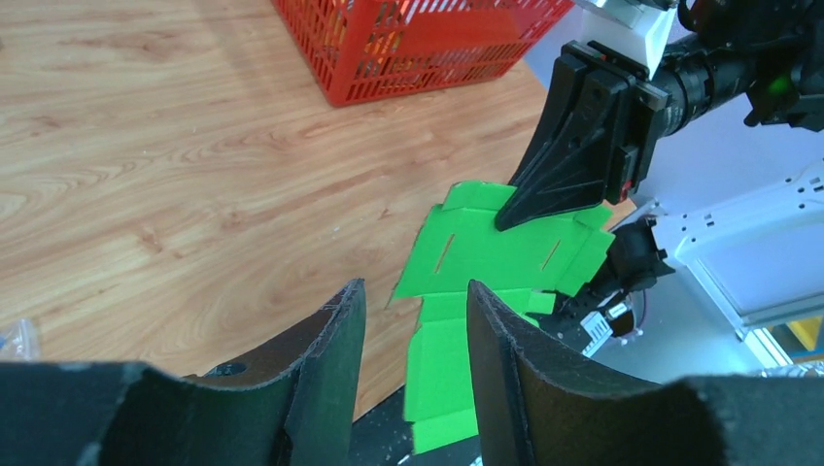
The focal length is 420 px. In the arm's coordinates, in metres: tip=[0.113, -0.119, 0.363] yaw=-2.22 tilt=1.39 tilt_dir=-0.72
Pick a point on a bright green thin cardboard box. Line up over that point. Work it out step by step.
Bright green thin cardboard box: pixel (536, 257)
Where the gripper would land: (291, 399)
Error right in the picture ≈ 0.161 m
Error up in the picture ≈ 0.097 m
Picture right, in the arm's axes = (cos(yaw), sin(yaw)) = (cos(-2.22), sin(-2.22)) = (-0.605, -0.797)
Picture up, in the arm's axes = (-sin(yaw), cos(yaw)) = (0.797, -0.605)
Move = error right * picture right + error up * picture up = 0.161 * (-0.605, -0.797) + 0.097 * (0.797, -0.605) = (-0.020, -0.187) m
Target = tip + move = (0.113, -0.119) + (-0.020, -0.187) = (0.093, -0.306) m
Distance to move = sqrt((-0.020)^2 + (-0.187)^2) = 0.188 m
Lined up to begin with (within 0.02 m)? 0.188 >= 0.02, so no
